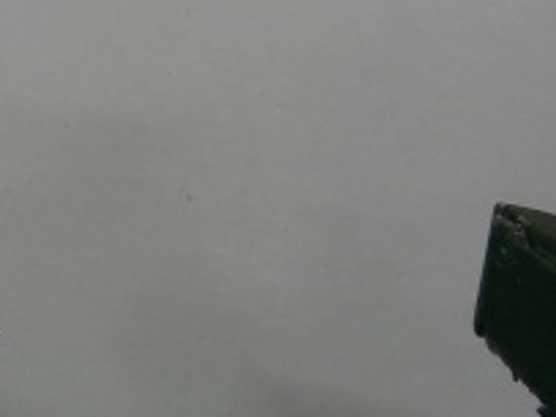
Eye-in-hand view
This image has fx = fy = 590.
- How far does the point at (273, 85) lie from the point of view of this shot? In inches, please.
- 7.5 in.
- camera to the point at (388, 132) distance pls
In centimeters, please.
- 18.7 cm.
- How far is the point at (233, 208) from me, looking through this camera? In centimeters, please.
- 16.2 cm.
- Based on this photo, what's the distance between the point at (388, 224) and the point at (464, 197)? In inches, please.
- 1.0 in.
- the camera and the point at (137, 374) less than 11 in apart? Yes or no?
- Yes.
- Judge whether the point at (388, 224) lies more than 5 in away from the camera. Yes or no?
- Yes.
